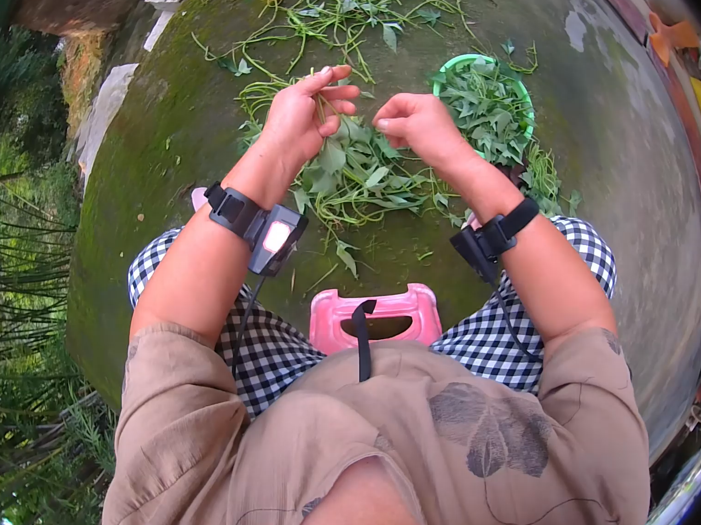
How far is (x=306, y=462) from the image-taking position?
17.0 cm

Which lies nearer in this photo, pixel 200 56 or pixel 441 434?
pixel 441 434

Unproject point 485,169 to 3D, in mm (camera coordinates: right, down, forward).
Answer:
(135, -92, 249)

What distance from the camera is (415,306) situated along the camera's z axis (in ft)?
2.203

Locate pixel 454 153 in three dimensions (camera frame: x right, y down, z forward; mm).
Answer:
(104, -108, 256)

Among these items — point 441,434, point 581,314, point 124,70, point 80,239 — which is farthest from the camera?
point 124,70

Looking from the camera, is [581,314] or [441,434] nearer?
[441,434]

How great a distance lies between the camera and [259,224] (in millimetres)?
261

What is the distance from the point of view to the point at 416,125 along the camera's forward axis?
267mm

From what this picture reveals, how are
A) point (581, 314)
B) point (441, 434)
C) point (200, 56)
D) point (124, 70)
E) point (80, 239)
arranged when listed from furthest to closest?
1. point (124, 70)
2. point (80, 239)
3. point (200, 56)
4. point (581, 314)
5. point (441, 434)

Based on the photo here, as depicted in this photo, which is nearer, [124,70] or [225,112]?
[225,112]

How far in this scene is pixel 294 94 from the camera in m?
0.259

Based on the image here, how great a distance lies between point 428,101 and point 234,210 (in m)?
0.229

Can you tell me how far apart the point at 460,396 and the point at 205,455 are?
0.219m

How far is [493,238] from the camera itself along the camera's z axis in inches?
10.53

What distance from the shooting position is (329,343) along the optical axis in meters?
0.589

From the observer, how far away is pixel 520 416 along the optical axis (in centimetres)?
18.1

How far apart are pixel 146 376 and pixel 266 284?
65.3 cm

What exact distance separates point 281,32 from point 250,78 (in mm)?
176

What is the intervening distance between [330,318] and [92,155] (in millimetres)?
1994

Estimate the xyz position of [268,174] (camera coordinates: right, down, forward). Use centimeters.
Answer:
(-8.1, -8.8, 26.3)

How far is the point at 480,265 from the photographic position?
30.6 centimetres

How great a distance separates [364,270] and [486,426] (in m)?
0.612
